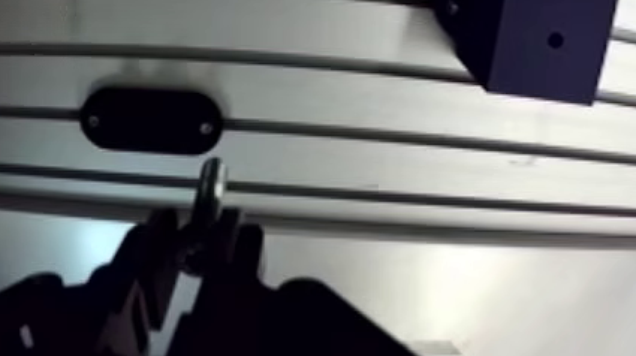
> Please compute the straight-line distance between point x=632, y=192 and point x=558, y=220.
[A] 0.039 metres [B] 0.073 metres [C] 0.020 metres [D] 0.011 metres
[B] 0.073 metres
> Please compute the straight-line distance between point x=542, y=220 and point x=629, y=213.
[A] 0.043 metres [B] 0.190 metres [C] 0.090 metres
[C] 0.090 metres
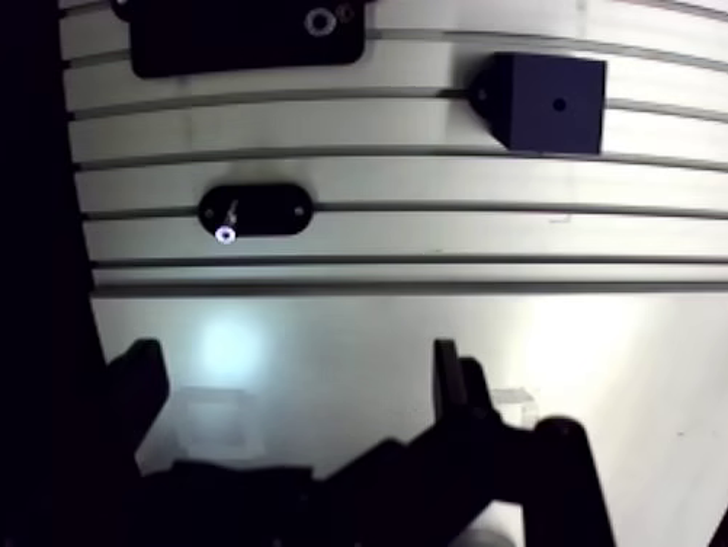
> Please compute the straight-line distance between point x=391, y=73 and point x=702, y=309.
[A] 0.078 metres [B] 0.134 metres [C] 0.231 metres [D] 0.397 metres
[D] 0.397 metres
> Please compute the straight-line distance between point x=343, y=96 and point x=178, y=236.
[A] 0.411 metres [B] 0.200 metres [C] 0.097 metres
[B] 0.200 metres
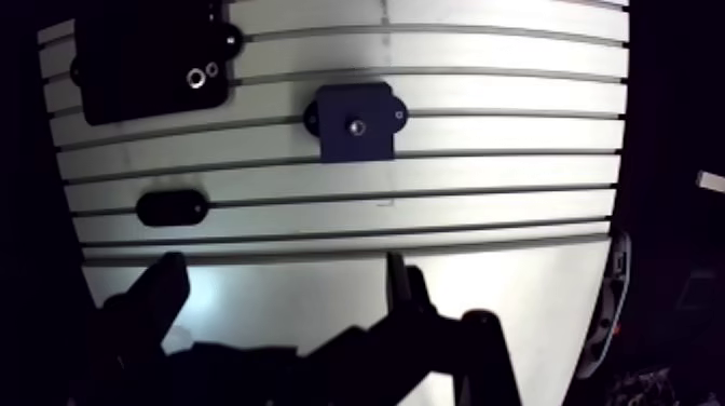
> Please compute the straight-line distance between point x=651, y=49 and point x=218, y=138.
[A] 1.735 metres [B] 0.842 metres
[A] 1.735 metres
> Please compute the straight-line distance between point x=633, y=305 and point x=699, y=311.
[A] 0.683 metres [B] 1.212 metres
[A] 0.683 metres
